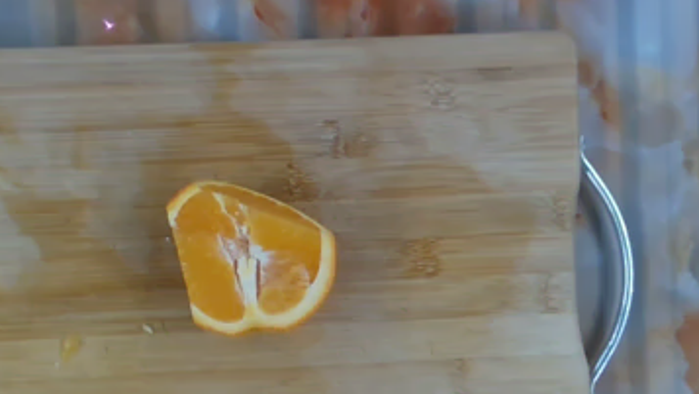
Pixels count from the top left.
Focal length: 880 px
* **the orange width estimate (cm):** 6.8
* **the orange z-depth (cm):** 38.6
